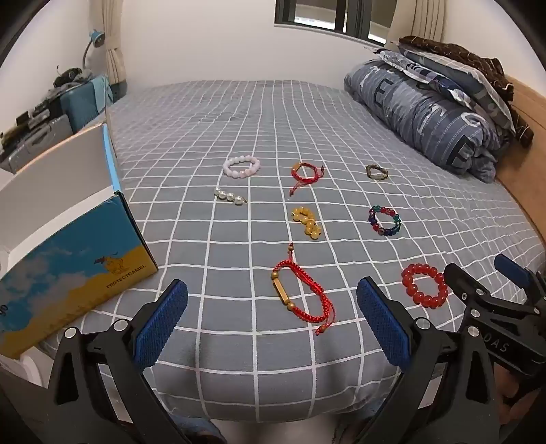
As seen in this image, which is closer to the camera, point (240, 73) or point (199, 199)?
point (199, 199)

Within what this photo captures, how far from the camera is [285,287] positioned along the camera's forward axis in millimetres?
204

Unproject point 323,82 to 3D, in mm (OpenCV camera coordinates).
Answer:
(316, -858, 1026)

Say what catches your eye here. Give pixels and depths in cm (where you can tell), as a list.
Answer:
- pearl string [230,197]
- grey checked bed [260,113]: 69.9 cm
- yellow bead bracelet [307,222]
- pink bead bracelet [241,166]
- gold tube [281,291]: 19.2 cm

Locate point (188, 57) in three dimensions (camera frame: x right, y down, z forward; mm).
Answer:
(-484, -976, 865)

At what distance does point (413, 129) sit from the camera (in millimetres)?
586

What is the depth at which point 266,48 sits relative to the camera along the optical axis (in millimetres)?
878

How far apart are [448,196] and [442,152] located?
0.242 m

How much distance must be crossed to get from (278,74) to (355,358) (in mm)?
1305

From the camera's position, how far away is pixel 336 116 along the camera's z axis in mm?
766

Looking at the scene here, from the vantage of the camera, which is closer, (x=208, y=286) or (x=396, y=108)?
(x=208, y=286)

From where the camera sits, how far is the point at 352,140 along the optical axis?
565 millimetres

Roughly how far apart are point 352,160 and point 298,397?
1.491 ft

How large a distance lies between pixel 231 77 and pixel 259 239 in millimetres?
1167

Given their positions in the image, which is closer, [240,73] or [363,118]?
[363,118]

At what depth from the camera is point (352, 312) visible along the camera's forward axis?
18.2 cm

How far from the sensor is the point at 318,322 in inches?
6.78

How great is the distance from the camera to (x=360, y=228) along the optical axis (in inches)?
10.94
